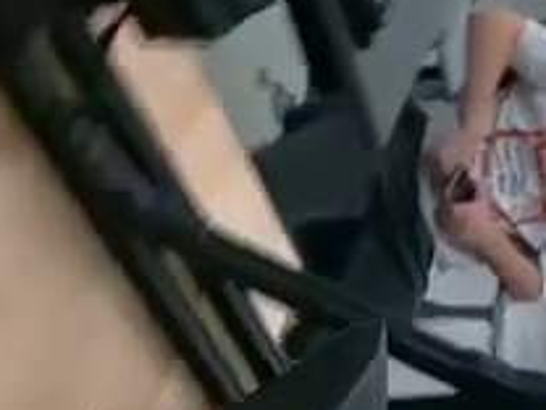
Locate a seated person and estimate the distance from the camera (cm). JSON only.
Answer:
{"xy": [536, 180], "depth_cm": 165.6}

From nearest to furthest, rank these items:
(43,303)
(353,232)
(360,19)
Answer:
1. (43,303)
2. (360,19)
3. (353,232)

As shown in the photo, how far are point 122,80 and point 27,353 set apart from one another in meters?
0.169

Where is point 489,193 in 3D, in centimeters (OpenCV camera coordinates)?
(43.4, -2.4, 166.9)

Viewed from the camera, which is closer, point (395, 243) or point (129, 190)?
point (129, 190)

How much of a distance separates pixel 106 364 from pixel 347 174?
100.7 cm

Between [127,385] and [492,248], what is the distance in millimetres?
1223

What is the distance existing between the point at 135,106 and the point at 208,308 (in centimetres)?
15.0

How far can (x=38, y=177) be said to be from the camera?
0.514m

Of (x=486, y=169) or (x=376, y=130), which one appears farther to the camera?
(x=486, y=169)

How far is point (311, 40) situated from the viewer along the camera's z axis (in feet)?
2.545

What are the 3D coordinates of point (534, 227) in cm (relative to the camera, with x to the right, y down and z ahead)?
(53.8, 4.6, 169.9)

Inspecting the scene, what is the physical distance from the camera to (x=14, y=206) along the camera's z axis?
0.497m

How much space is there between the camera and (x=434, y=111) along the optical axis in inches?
63.66

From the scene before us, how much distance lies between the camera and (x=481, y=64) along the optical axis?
158.9 centimetres

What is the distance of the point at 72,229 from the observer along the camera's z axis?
53.1 centimetres

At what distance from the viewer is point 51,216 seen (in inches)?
20.41

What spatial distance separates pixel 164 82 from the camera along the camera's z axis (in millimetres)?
620
